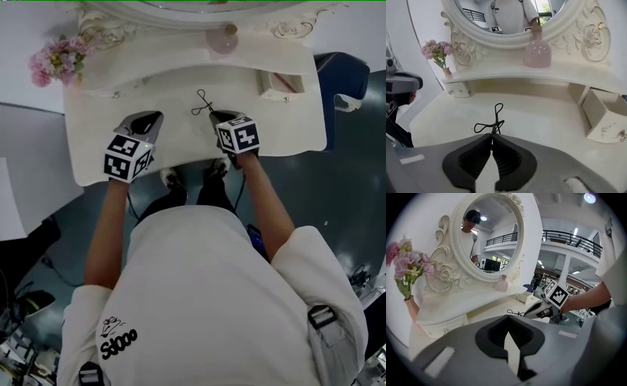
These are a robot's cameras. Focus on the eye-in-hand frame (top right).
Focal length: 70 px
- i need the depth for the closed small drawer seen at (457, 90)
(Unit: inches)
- It's 10.9in away.
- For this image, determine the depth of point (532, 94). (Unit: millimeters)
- Close to 260mm.
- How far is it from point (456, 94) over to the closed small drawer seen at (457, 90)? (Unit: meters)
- I'd say 0.028m.
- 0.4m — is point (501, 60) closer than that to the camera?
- Yes.
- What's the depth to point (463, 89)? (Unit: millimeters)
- Around 269mm.
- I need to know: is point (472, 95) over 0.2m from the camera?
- Yes.
